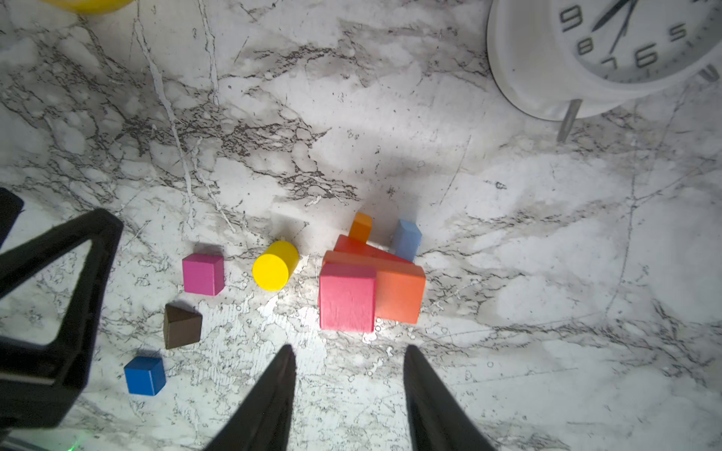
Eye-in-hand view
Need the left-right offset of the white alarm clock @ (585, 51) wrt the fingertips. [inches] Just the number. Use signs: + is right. 5.2
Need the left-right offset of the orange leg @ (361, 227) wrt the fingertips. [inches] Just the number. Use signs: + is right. 0.4
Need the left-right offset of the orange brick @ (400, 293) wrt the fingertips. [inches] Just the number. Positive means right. 1.2
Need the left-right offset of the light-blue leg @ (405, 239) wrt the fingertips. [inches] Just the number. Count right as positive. 1.7
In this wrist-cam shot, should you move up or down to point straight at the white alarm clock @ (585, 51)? up
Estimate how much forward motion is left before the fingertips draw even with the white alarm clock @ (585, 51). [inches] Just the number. 3.9
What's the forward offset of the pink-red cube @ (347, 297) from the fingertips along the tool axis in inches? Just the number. 1.5
